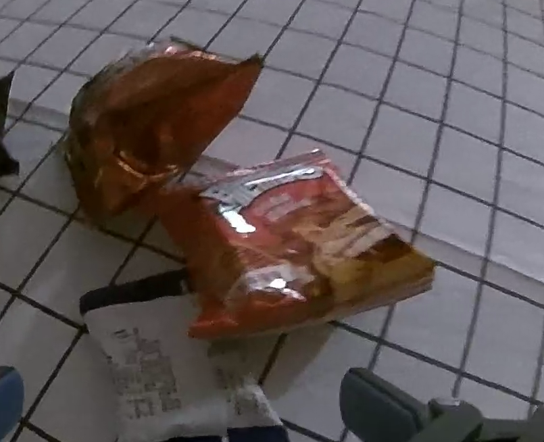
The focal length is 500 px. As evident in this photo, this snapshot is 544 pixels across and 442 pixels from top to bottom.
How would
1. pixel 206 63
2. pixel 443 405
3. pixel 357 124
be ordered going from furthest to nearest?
pixel 357 124 > pixel 206 63 > pixel 443 405

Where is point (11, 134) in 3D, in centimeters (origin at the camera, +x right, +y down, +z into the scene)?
(-15.2, -5.4, 26.7)

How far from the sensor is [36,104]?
0.282 m

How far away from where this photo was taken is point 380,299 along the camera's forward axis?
18.4cm

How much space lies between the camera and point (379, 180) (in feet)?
0.840

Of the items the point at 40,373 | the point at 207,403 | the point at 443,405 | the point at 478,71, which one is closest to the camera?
the point at 443,405

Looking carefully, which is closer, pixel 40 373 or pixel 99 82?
pixel 40 373

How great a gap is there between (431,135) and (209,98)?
0.440 feet

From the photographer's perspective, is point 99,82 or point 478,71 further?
point 478,71

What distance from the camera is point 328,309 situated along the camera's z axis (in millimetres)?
172

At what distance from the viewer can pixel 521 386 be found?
0.196 metres

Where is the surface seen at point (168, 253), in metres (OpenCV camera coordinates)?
(-0.047, 0.014, 0.225)

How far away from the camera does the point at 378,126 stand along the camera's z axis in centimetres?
27.9

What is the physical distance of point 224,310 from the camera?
0.162 meters

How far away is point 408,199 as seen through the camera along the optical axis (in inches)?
9.84

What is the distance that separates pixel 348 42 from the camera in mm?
325

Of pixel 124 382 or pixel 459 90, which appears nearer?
pixel 124 382

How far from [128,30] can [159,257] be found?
0.191 meters

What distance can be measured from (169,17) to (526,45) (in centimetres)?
27.5

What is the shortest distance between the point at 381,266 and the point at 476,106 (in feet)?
0.575

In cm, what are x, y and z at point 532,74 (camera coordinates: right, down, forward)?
(19.4, -10.8, 32.3)

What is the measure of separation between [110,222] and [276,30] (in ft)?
0.596

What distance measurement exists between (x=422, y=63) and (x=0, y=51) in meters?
0.299
